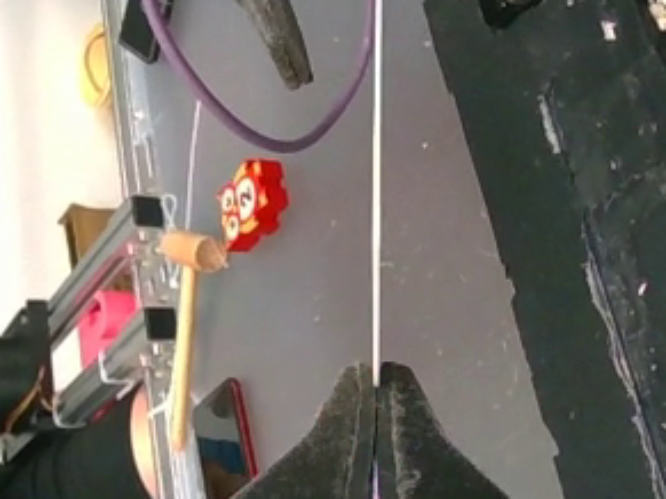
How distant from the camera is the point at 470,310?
0.474 metres

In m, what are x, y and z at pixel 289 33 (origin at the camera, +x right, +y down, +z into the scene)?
(-0.007, -0.037, 0.157)

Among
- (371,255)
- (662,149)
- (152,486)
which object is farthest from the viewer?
(152,486)

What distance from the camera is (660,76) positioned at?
1.263 feet

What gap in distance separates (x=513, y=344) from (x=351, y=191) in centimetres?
17.4

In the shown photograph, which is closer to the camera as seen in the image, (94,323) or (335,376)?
(335,376)

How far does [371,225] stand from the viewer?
0.555 m

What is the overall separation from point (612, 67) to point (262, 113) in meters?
0.328

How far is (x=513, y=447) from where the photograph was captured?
44.0 cm

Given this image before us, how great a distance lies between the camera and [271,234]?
2.159ft

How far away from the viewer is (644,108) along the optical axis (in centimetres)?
39.1

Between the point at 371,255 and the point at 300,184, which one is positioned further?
the point at 300,184

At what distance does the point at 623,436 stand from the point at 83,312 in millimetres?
685

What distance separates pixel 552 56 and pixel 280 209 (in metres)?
0.261

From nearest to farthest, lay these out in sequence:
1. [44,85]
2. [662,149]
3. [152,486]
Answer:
[662,149] → [152,486] → [44,85]

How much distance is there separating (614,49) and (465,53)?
10.2 cm

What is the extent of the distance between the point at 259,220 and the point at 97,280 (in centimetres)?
32.6

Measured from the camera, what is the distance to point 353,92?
571 mm

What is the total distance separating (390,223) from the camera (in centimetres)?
53.8

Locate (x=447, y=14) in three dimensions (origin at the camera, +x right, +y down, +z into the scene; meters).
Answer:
(0.065, -0.132, 0.506)

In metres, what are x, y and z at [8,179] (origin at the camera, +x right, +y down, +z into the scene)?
(-0.860, -0.185, 2.440)

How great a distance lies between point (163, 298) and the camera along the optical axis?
0.810 metres

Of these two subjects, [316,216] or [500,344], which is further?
[316,216]
